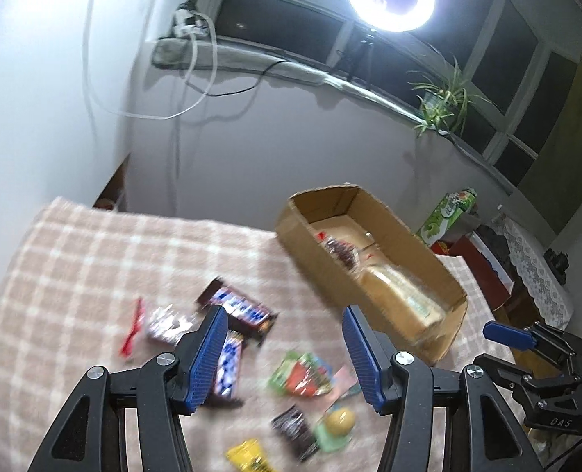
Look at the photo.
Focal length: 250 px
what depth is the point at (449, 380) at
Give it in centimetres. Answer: 6.4 centimetres.
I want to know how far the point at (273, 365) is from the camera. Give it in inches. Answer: Roughly 8.3 inches.
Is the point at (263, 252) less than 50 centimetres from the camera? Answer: Yes.
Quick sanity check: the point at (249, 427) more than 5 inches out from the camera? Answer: Yes.
